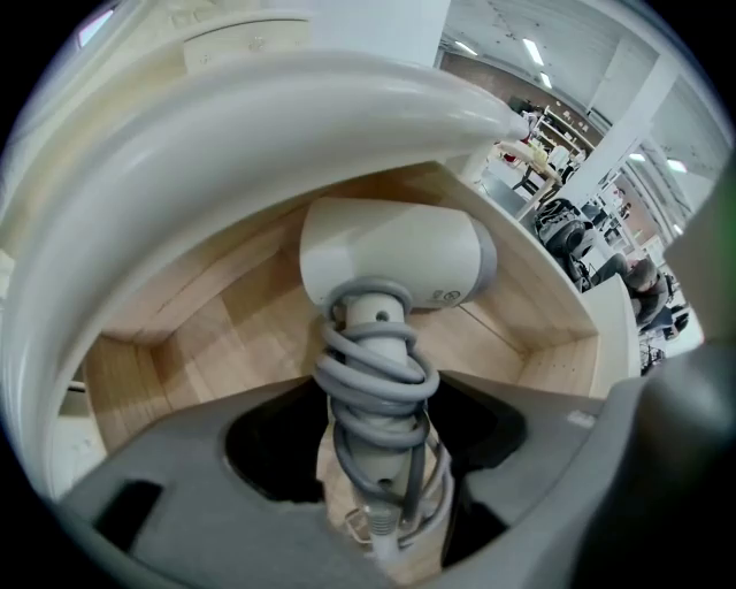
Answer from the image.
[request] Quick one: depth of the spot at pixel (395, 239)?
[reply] 9.5cm.
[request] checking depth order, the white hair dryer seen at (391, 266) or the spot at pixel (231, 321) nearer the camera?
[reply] The white hair dryer seen at (391, 266).
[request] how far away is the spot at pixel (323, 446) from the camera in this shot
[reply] 10.6cm.
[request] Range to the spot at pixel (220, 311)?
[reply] 13.7cm.
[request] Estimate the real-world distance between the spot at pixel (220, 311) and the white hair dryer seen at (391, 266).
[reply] 16.6cm.
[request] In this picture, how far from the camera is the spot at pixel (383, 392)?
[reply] 6.2cm.
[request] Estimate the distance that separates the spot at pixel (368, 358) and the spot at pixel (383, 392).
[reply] 1.7cm.
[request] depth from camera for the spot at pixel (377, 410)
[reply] 6.4cm.
